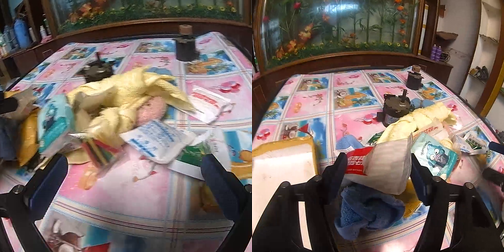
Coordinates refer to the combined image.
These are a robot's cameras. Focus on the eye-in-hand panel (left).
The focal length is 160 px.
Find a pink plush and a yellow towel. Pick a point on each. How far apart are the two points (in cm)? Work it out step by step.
Pink plush: pixel (152, 109), depth: about 22.3 cm
Yellow towel: pixel (126, 91), depth: about 22.4 cm
Offset in the image plane: about 4.4 cm
Depth offset = 22.4 - 22.3 = 0.1 cm
Straight-line distance = sqrt(offset in the image plane^2 + depth offset^2) = sqrt(4.4^2 + 0.1^2) = 4.4 cm
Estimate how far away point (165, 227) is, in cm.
12.2
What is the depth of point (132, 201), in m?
0.149
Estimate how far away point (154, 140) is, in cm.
17.3
